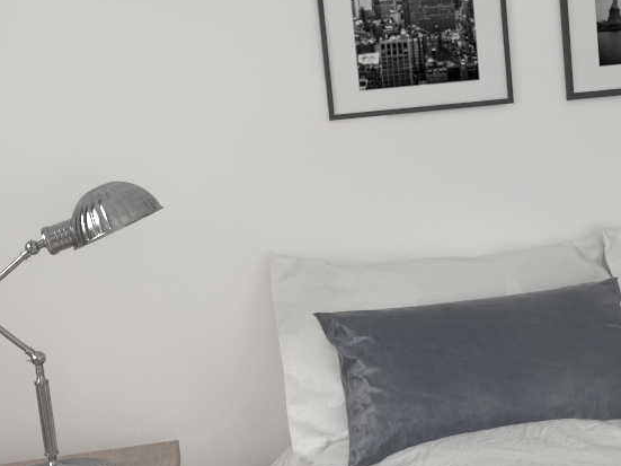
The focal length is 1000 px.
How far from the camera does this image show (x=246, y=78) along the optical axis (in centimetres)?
285

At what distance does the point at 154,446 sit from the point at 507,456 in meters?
0.98

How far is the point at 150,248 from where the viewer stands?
284 centimetres

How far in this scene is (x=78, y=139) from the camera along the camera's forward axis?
9.21 feet

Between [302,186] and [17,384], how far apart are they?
3.21ft

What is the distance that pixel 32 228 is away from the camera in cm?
280

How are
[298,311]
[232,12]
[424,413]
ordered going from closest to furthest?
[424,413] → [298,311] → [232,12]

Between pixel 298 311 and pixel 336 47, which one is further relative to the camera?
pixel 336 47

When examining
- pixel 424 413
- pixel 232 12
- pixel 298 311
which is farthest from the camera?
pixel 232 12

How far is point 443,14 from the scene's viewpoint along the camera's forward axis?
2.89 meters

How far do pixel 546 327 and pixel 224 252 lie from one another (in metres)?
0.96

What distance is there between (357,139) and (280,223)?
0.33m

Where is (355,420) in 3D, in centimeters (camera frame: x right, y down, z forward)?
(11, 44, 232)

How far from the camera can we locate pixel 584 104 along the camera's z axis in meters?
2.96

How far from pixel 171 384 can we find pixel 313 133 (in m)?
0.82

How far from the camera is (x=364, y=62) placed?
2.88 m

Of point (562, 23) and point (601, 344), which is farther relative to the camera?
point (562, 23)

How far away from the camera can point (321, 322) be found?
2570 millimetres

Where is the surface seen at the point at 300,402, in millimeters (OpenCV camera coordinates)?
(-25, 423, 2484)

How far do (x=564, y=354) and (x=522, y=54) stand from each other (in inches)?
39.4

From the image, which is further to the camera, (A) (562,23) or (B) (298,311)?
(A) (562,23)

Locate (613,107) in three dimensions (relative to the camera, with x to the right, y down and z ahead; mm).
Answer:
(905, -373, 2976)

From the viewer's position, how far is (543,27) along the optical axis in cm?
294
